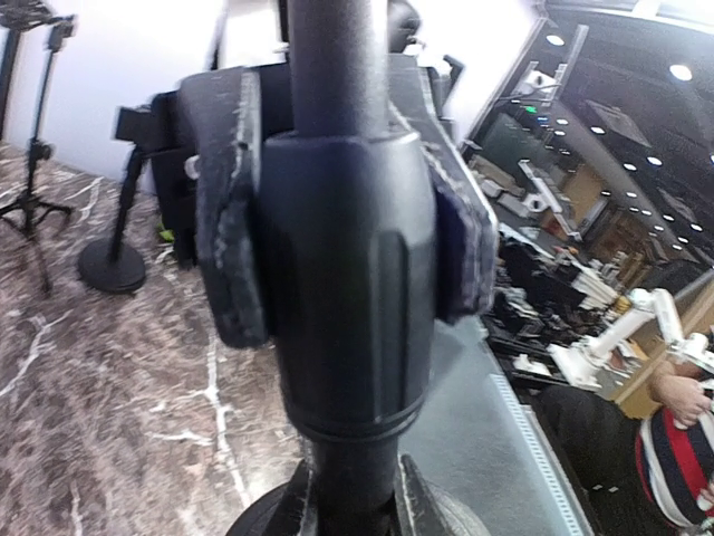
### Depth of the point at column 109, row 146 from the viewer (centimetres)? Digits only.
67.3

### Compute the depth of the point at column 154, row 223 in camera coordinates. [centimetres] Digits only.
61.2

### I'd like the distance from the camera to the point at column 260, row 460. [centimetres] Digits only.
37.7

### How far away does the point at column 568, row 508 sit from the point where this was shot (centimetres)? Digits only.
51.5

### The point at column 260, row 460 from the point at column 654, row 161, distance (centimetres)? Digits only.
522.9

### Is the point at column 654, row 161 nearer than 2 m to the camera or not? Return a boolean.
False

